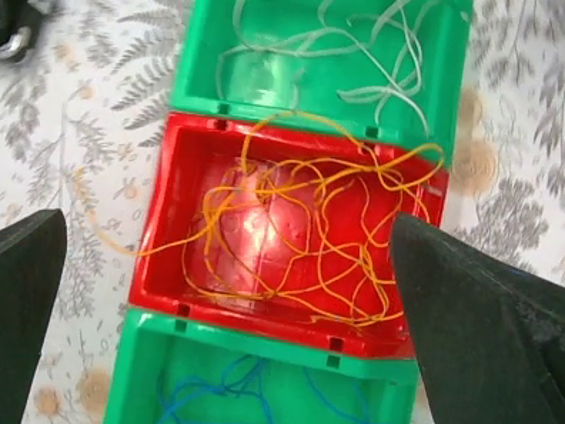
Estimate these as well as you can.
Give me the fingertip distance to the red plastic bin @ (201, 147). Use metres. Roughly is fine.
0.22 m.
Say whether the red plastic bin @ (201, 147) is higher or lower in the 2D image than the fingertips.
Higher.
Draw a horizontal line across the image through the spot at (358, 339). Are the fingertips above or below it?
Above.
